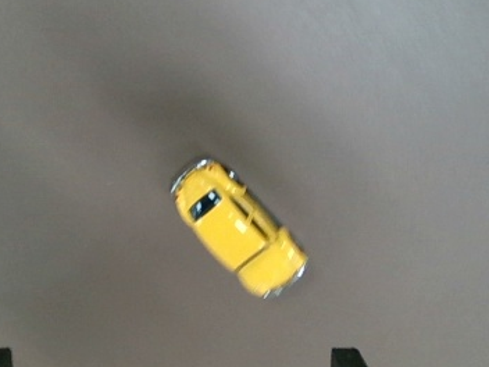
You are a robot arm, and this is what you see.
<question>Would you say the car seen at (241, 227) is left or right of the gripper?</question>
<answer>right</answer>
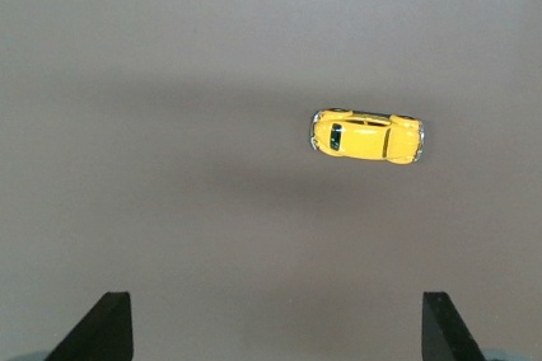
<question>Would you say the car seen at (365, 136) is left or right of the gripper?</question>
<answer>right</answer>
